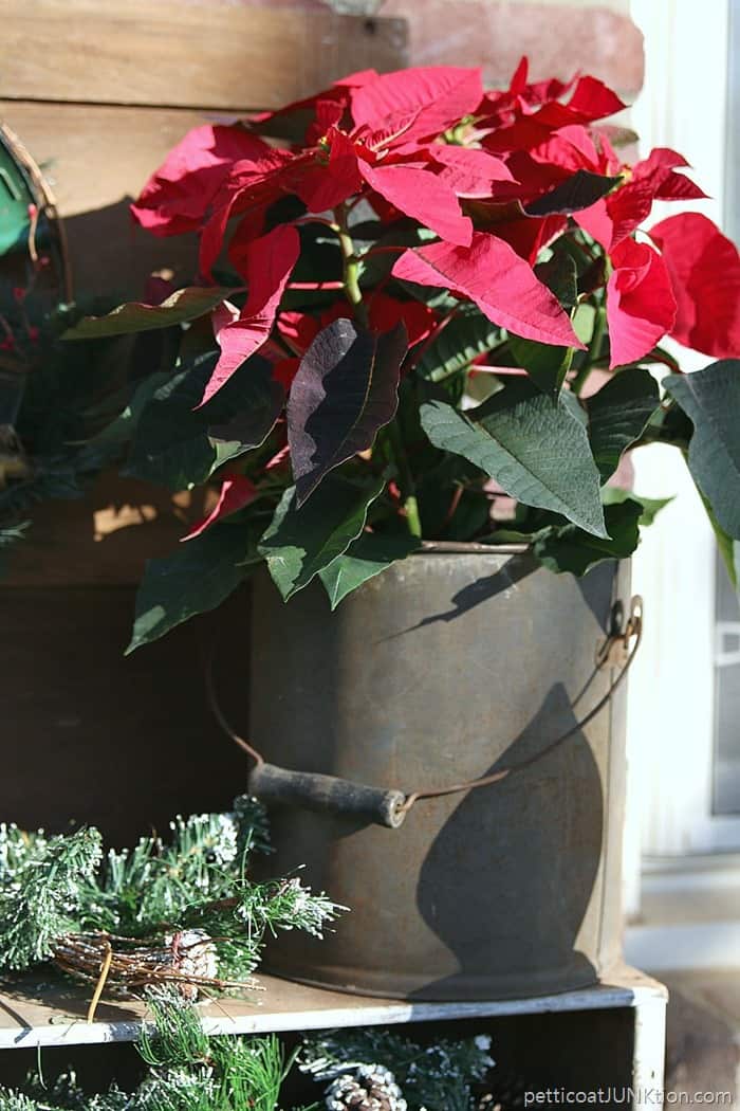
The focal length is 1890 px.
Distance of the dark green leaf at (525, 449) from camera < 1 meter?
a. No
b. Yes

a.

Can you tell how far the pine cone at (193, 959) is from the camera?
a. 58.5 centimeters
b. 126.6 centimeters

b.

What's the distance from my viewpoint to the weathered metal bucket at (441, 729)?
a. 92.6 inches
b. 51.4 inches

b.

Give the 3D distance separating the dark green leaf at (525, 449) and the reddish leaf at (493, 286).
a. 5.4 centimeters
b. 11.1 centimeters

b.

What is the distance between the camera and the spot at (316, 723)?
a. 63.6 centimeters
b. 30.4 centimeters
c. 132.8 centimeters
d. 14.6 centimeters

c.

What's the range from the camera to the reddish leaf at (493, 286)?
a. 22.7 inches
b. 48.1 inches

b.

